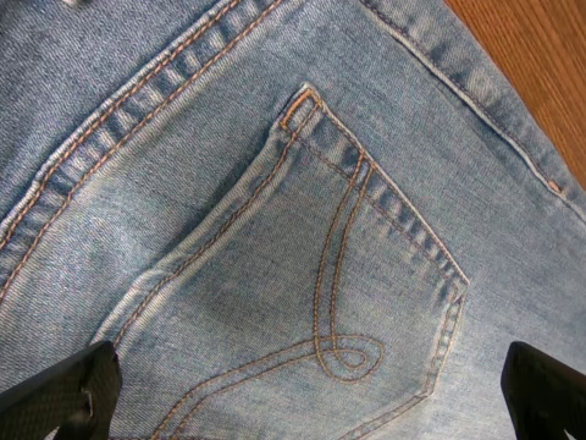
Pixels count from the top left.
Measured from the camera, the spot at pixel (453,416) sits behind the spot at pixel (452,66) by 5.7 cm.
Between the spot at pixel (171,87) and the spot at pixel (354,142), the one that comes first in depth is the spot at pixel (171,87).
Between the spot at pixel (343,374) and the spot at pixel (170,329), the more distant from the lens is the spot at pixel (343,374).
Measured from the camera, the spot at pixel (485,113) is 15.5 cm away.
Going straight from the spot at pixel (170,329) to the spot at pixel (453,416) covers 15.6 cm.
